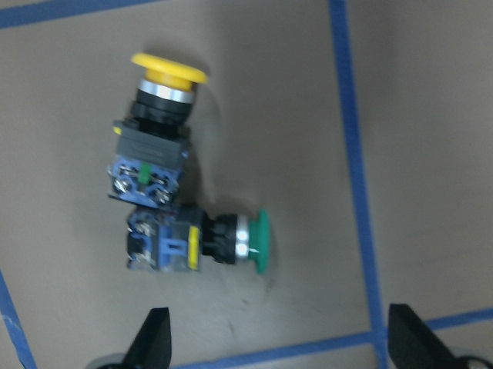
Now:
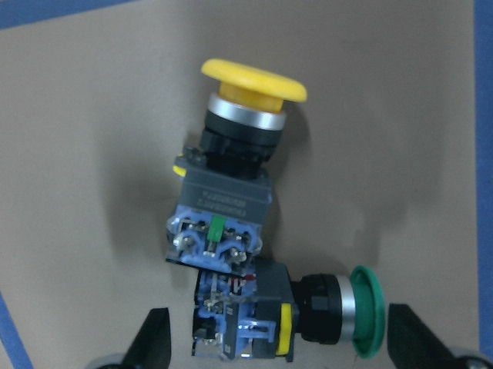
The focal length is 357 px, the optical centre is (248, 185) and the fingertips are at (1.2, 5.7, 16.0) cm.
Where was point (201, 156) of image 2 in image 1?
[134, 121]
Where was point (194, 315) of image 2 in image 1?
[128, 236]
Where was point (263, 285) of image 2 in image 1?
[180, 217]
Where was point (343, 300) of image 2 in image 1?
[239, 228]
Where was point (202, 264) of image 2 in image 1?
[135, 200]
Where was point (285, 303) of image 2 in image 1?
[192, 226]
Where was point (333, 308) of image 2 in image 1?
[230, 232]
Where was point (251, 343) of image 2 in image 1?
[172, 259]
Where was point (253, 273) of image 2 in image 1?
[176, 211]
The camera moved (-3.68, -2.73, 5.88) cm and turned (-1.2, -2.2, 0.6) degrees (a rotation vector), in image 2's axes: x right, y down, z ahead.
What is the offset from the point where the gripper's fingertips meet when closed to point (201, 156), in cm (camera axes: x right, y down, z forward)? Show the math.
In image 1: (134, 121)
Lens distortion: small
Without the rotation = (134, 121) rotated by (1.2, 2.2, -0.6) degrees = (148, 115)
Disparity in x = 148 - 201 = -53 px
Pixels from centre = 148 - 248 = -100 px
Depth = (focal length * move right - pixels from centre * move ahead) / disparity = (357 * (-3.68) - (-100) * 5.88) / (-53) = (-1313.76 - (-588)) / (-53) = -725.76 / (-53) = 13.7 cm
Right of the camera = (x - centre x) * depth / focal length = (201 - 248) * 13.7 / 357 = -1.8 cm
Down from the camera = (y - centre y) * depth / focal length = (156 - 185) * 13.7 / 357 = -1.1 cm
From the fingertips = (right, down, depth) - fingertips = (-1.8, -1.1, 13.7) - (1.2, 5.7, 16.0) = (-3.0, -6.8, -2.3) cm
Between the fingers? no
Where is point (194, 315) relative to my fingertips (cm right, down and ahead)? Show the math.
In image 1: (128, 236)
Lens distortion: small
Without the rotation = (128, 236) rotated by (1.2, 2.2, -0.6) degrees = (144, 229)
Disparity in y = 229 - 315 = -86 px
Pixels from centre = 229 - 185 = 44 px
Depth = (focal length * move down - pixels from centre * move ahead) / disparity = (357 * (-2.73) - 44 * 5.88) / (-86) = (-974.61 - 258.72) / (-86) = -1233.33 / (-86) = 14.3 cm
Right of the camera = (x - centre x) * depth / focal length = (194 - 248) * 14.3 / 357 = -2.2 cm
Down from the camera = (y - centre y) * depth / focal length = (315 - 185) * 14.3 / 357 = 5.2 cm
From the fingertips = (right, down, depth) - fingertips = (-2.2, 5.2, 14.3) - (1.2, 5.7, 16.0) = (-3.4, -0.5, -1.7) cm
Between the fingers? maybe
